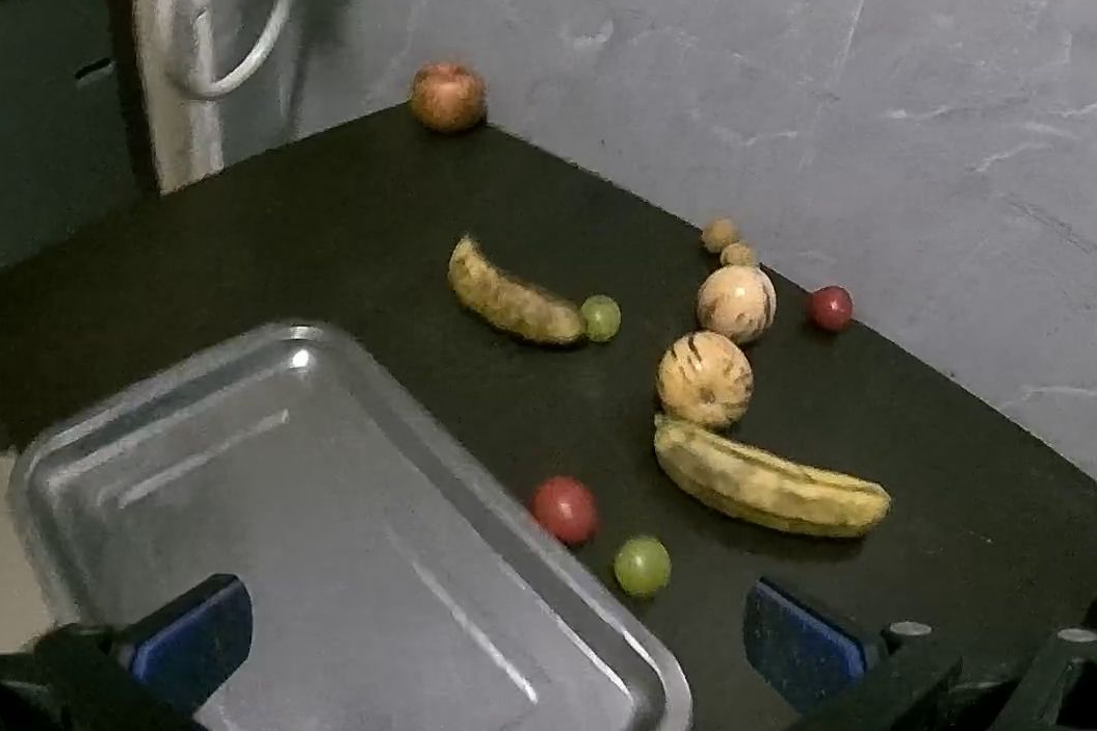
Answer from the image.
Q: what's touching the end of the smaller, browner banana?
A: a green grape-like ball
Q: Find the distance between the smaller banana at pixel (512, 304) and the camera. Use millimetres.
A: The depth at the smaller banana at pixel (512, 304) is 446 millimeters.
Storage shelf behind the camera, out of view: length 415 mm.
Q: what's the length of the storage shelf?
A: The storage shelf is 415 mm long.
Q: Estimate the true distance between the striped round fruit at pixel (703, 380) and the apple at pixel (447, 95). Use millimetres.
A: The vector from the striped round fruit at pixel (703, 380) to the apple at pixel (447, 95) has a length of 353 millimeters.
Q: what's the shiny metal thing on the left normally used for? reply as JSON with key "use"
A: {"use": "holding or carrying food and other items"}
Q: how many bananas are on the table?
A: There are two bananas.
